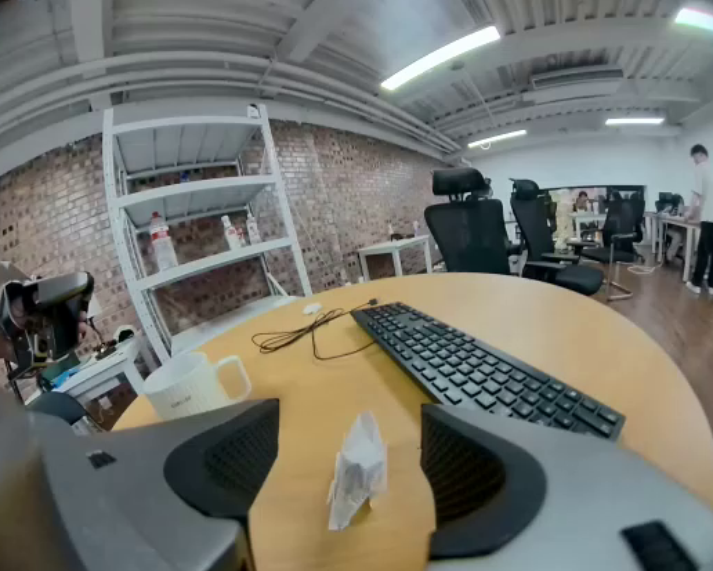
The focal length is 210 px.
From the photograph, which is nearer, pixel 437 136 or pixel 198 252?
pixel 198 252

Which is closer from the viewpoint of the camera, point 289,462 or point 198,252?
point 289,462

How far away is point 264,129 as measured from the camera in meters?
1.111

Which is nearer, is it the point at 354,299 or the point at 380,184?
the point at 354,299

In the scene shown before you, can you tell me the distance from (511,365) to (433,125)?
14.654ft

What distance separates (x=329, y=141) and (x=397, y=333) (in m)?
2.578

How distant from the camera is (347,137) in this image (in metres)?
2.364

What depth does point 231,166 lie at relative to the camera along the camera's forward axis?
1.505 meters

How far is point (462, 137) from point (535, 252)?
4.086 m

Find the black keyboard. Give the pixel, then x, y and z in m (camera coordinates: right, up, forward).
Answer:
(488,360), at (0.157, -0.086, 0.214)

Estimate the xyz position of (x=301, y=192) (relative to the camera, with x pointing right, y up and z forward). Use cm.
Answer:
(-54.2, 93.3, 198.9)

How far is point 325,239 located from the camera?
2.199m

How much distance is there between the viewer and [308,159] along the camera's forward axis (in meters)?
2.021

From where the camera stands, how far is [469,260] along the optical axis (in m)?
1.093

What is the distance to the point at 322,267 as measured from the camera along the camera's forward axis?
2182 millimetres

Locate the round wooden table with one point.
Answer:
[578,325]

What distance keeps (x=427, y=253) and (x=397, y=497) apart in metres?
2.723

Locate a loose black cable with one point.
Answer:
[308, 332]

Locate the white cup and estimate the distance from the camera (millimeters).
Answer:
[191, 383], 174 millimeters

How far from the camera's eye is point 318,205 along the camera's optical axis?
2.123 metres

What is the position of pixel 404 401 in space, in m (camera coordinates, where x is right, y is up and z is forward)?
(0.054, -0.129, 0.209)
